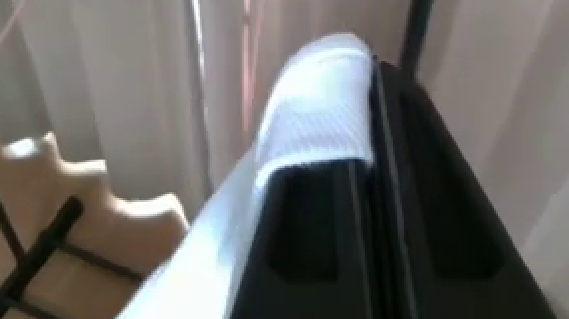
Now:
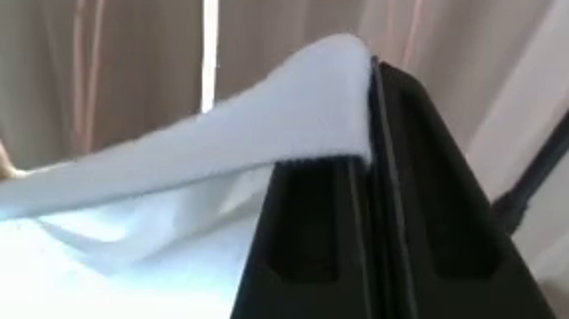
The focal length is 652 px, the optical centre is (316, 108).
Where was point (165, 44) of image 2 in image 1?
[169, 40]
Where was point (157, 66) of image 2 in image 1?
[166, 61]
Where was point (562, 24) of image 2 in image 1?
[480, 11]
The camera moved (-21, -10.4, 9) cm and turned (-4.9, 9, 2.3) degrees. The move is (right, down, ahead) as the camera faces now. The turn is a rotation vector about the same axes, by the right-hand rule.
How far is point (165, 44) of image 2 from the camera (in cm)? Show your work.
Match in image 1: (169, 40)
Lens distortion: small
Corrected for the turn = (169, 40) rotated by (4.9, -9, -2.3) degrees = (50, -14)
Parallax in x = 50 - 165 = -115 px
Pixels from centre = 50 - 316 = -266 px
Depth = (focal length * move right - pixels from centre * move ahead) / parallax = (652 * (-21) - (-266) * 9) / (-115) = (-13692 - (-2394)) / (-115) = -11298 / (-115) = 98.2 cm
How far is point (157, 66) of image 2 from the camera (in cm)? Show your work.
Match in image 1: (166, 61)
Lens distortion: small
Corrected for the turn = (166, 61) rotated by (4.9, -9, -2.3) degrees = (48, 9)
Parallax in x = 48 - 157 = -109 px
Pixels from centre = 48 - 316 = -268 px
Depth = (focal length * move right - pixels from centre * move ahead) / parallax = (652 * (-21) - (-268) * 9) / (-109) = (-13692 - (-2412)) / (-109) = -11280 / (-109) = 103.5 cm
